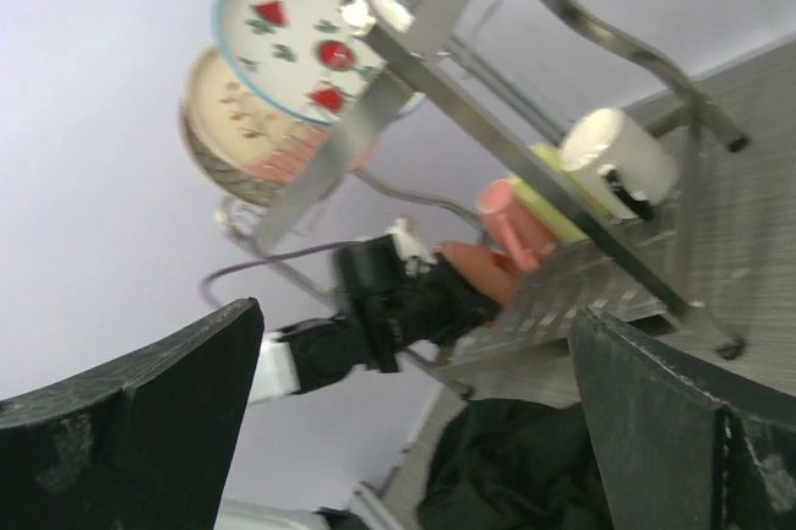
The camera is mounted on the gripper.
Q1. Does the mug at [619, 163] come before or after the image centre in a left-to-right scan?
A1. after

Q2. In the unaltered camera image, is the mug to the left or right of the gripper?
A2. right

